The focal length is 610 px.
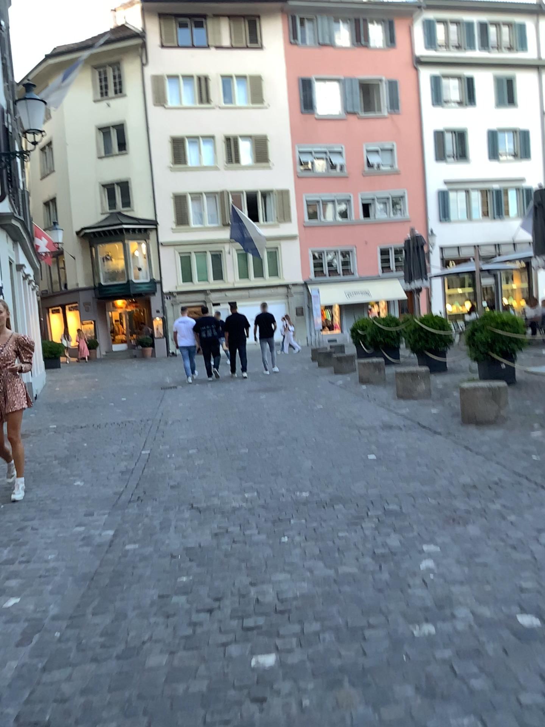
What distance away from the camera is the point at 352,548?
10.7 ft

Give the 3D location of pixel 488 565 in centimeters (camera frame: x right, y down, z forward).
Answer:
(105, 101, 293)

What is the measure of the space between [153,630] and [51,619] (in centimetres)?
56

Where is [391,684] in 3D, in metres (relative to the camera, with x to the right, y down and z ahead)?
(0.41, 1.12, 2.06)

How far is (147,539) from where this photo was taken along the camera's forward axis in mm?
3717

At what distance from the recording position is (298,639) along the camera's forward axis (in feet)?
7.87

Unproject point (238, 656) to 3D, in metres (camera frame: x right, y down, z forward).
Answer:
(-0.13, 1.16, 2.33)

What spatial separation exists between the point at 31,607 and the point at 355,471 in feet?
8.59

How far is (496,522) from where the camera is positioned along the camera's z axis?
3484 mm

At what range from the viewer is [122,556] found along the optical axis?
137 inches

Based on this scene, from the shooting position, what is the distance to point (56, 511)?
447 cm

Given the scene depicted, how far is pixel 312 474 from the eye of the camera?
479 centimetres

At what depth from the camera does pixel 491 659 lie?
2.16m

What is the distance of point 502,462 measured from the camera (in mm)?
4730

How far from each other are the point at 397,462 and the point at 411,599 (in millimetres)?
2365
